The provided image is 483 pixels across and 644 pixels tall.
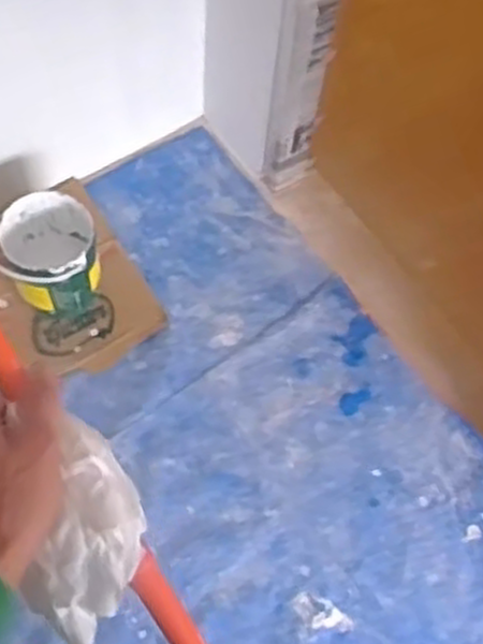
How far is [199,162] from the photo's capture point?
6.116 ft

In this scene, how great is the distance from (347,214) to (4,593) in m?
1.50

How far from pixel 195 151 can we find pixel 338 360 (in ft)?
1.91

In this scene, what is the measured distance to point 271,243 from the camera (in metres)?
1.78

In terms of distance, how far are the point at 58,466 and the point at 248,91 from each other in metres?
1.38

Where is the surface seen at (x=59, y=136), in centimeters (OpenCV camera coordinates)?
(-37.1, -37.7, 172.6)

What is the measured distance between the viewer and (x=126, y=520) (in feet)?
1.69

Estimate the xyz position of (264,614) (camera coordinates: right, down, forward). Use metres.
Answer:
(0.038, 0.488, 1.438)

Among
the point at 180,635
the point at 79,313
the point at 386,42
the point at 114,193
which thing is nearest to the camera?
the point at 180,635

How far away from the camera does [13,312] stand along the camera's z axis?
169.1cm

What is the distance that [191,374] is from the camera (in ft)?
5.30

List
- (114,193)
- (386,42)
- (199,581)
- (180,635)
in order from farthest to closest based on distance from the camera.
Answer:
(386,42), (114,193), (199,581), (180,635)

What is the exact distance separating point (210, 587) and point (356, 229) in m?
0.82

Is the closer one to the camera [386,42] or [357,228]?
[357,228]

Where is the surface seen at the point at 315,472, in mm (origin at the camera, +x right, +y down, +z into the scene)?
(133, 273, 1560)

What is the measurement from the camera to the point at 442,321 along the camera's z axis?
1.71m

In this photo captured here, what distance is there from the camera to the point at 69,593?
519mm

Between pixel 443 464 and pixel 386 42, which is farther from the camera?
pixel 386 42

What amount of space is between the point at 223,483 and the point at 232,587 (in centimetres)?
18.1

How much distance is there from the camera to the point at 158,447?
1542 mm

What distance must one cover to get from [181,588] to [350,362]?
1.731 feet

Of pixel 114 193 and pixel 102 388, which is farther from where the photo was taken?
pixel 114 193

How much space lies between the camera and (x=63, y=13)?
5.179 ft
